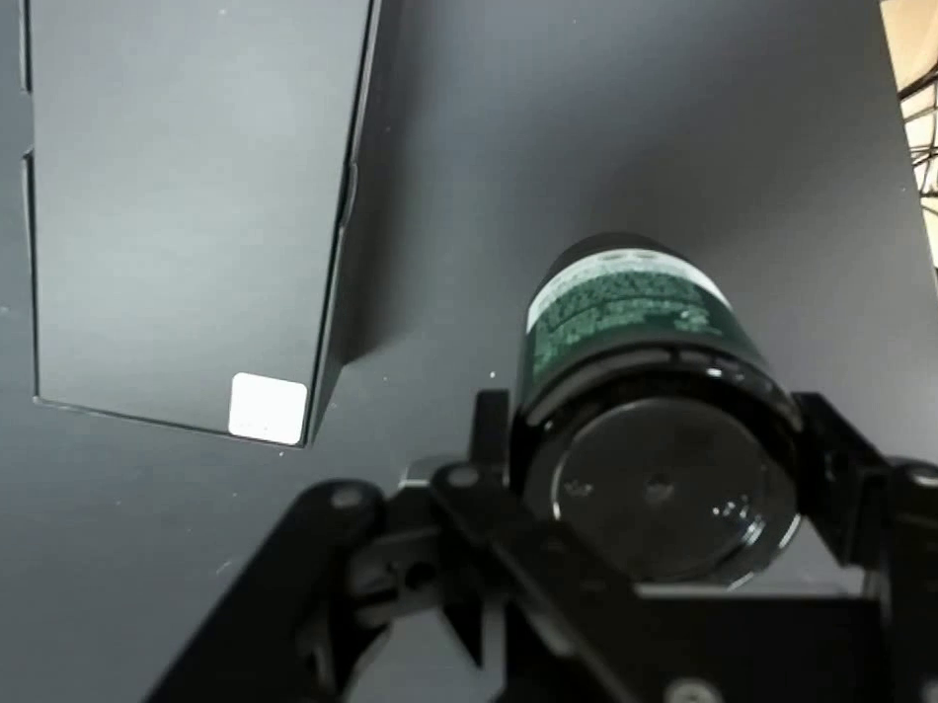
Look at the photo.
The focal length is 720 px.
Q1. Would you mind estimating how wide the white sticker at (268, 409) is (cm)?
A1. 2.8 cm

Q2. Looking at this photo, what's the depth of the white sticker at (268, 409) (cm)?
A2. 27.2 cm

